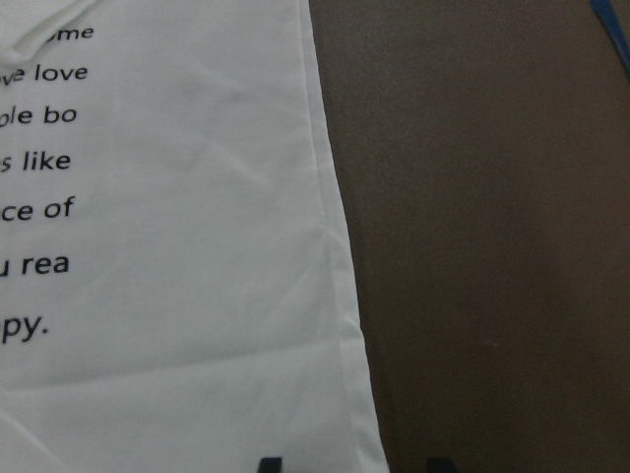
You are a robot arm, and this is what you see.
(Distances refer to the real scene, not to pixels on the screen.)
1. Please compute the straight-line distance between pixel <26, 424> and pixel <507, 114>.
21.9 cm
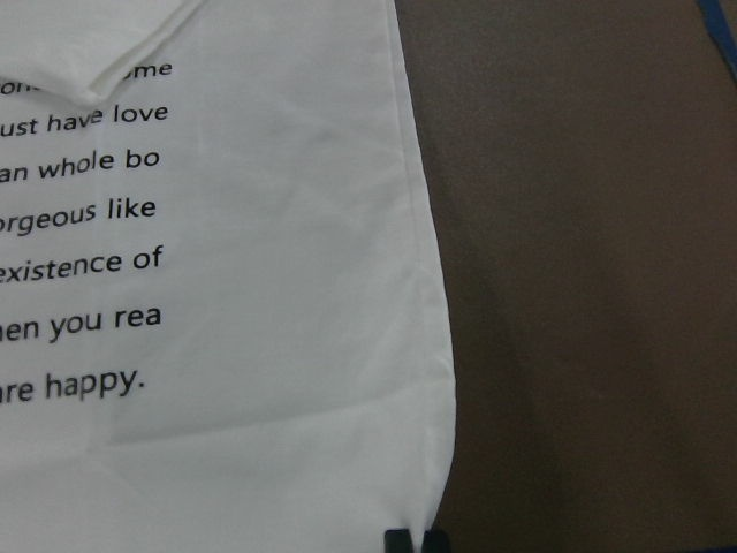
2. Please compute the straight-line distance between pixel <661, 198> and pixel <447, 452>.
12.9 cm
